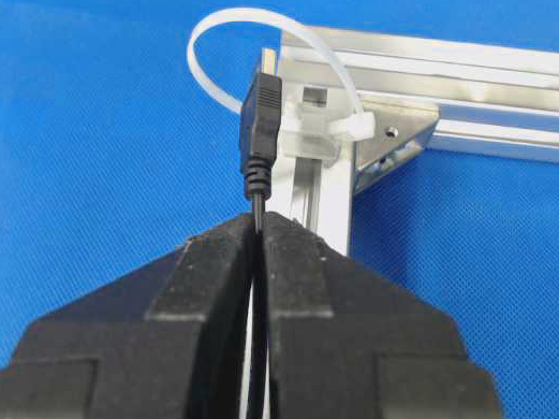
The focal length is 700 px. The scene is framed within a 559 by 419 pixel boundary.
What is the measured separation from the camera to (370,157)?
0.734 feet

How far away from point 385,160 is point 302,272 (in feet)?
0.46

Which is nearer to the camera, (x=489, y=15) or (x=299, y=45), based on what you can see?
(x=299, y=45)

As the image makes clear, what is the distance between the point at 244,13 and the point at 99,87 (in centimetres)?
10.6

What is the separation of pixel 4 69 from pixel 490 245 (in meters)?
0.19

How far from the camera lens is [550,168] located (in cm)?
24.9

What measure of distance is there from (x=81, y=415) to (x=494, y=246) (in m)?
0.19

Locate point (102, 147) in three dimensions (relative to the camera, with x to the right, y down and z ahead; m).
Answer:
(-0.064, -0.022, 0.250)

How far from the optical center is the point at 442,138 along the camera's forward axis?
24.2 cm

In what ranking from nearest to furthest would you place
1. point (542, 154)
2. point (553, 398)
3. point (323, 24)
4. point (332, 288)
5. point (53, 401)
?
point (53, 401)
point (332, 288)
point (553, 398)
point (542, 154)
point (323, 24)

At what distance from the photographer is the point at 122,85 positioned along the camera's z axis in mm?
264

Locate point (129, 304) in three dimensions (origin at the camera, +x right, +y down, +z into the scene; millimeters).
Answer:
(-19, 12, 88)

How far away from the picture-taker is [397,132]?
0.744 ft

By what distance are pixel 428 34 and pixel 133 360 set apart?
0.773ft

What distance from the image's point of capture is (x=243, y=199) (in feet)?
0.79

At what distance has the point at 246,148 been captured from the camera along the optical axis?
167 millimetres

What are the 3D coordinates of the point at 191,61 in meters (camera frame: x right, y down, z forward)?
(-0.025, -0.042, 0.199)

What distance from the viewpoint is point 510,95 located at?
0.752ft

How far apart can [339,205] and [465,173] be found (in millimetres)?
60

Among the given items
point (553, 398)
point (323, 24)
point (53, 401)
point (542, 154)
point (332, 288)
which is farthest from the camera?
point (323, 24)

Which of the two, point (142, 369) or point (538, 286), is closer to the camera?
point (142, 369)

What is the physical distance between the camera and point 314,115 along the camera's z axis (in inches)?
8.58

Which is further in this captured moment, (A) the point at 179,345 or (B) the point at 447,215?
(B) the point at 447,215
